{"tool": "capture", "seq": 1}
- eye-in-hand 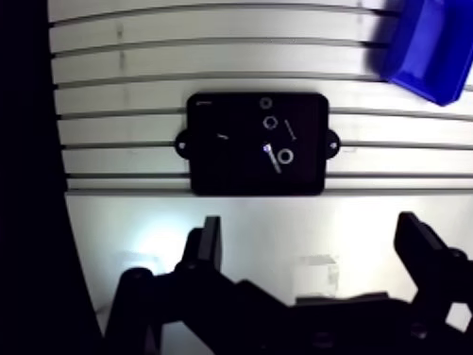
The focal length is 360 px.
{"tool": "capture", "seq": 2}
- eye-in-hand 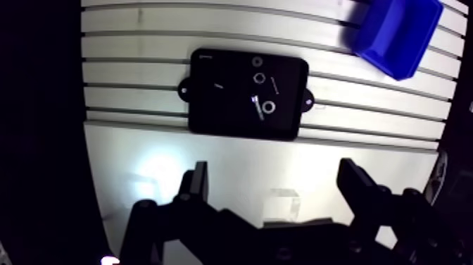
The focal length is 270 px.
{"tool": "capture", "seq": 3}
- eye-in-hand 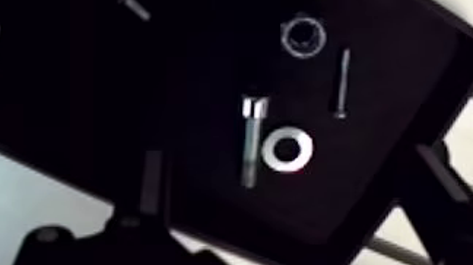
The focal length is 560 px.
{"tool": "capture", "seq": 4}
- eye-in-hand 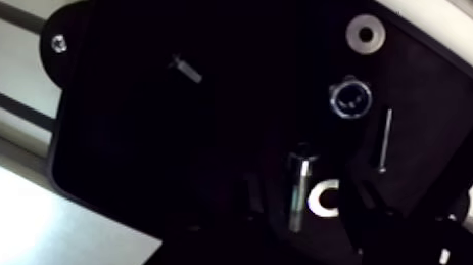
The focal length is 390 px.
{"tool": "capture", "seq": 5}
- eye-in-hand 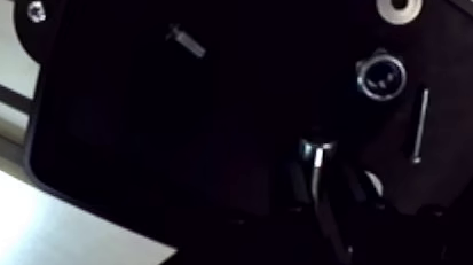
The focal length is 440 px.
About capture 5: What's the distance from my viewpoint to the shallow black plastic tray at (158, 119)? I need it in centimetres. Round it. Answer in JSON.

{"result_cm": 18}

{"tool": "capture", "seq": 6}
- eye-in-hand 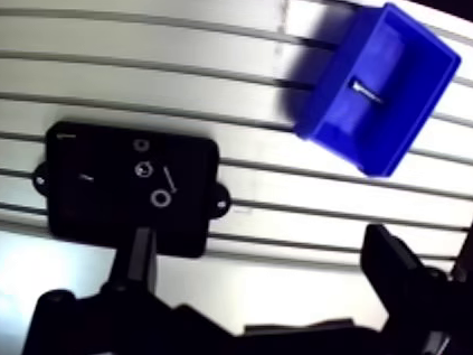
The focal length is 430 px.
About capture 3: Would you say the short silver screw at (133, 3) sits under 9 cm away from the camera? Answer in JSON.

{"result": false}

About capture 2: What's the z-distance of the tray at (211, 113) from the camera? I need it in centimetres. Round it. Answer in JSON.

{"result_cm": 48}

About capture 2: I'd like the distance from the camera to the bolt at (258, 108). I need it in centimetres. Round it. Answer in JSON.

{"result_cm": 47}

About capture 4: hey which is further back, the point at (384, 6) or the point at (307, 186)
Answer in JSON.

{"result": "point at (307, 186)"}

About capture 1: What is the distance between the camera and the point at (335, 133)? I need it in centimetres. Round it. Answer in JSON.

{"result_cm": 51}

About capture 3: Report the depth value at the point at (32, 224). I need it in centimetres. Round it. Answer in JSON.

{"result_cm": 27}

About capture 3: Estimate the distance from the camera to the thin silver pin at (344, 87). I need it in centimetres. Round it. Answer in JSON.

{"result_cm": 25}

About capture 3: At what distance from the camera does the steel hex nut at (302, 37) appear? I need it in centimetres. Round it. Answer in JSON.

{"result_cm": 24}

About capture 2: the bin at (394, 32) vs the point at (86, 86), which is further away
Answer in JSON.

{"result": "point at (86, 86)"}

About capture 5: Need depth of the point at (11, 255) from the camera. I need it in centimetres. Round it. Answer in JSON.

{"result_cm": 22}

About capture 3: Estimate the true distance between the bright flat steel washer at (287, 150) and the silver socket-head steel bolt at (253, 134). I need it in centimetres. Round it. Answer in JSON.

{"result_cm": 2}

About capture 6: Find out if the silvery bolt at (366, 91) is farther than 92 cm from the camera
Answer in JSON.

{"result": false}

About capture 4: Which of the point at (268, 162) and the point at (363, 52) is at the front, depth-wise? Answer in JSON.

{"result": "point at (363, 52)"}

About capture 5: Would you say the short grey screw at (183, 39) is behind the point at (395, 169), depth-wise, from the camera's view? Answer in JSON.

{"result": false}

